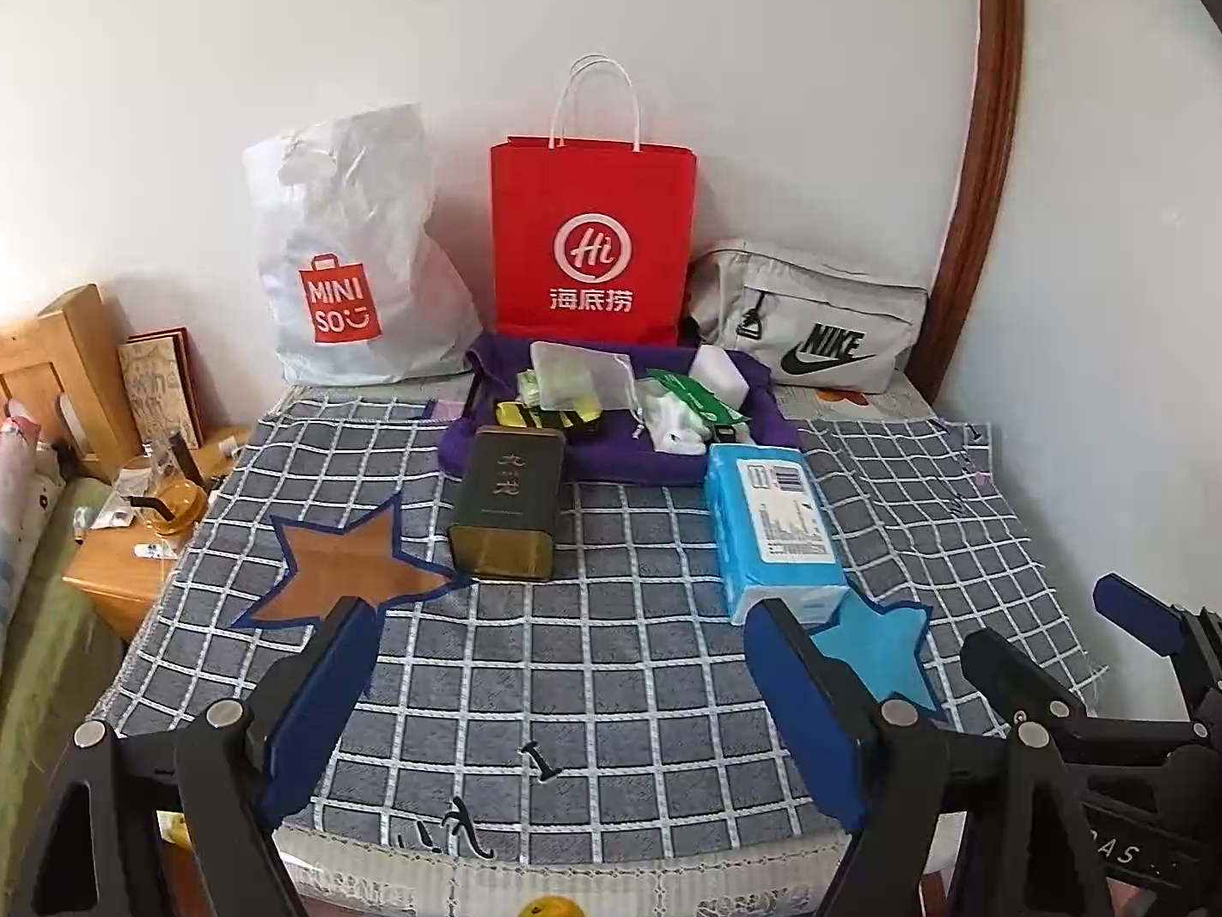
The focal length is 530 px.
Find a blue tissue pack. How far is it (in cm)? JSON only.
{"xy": [777, 526], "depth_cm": 39.1}
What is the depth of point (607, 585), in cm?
41.4
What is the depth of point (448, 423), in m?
0.566
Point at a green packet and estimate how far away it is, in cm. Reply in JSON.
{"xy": [695, 400], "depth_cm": 52.6}
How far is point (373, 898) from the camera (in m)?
0.222
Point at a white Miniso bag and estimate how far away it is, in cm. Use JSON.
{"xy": [351, 271], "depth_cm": 48.6}
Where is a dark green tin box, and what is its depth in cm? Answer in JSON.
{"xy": [508, 503], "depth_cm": 39.5}
